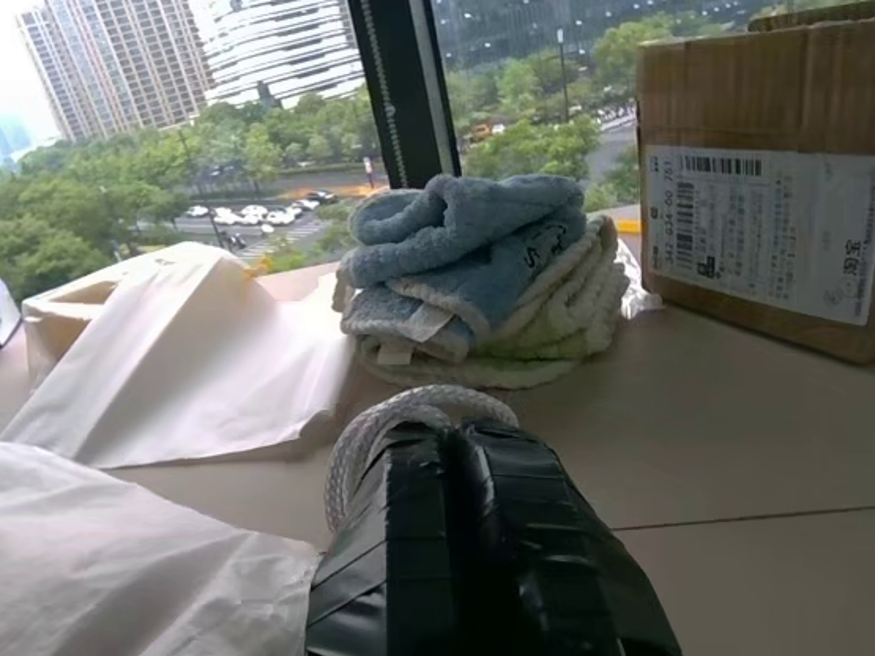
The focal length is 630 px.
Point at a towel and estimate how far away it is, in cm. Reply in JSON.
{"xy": [409, 232], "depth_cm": 33.3}
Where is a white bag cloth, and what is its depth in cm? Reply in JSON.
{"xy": [100, 614], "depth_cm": 15.6}
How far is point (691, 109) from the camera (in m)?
0.303
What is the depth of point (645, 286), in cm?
36.9
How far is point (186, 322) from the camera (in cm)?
39.7
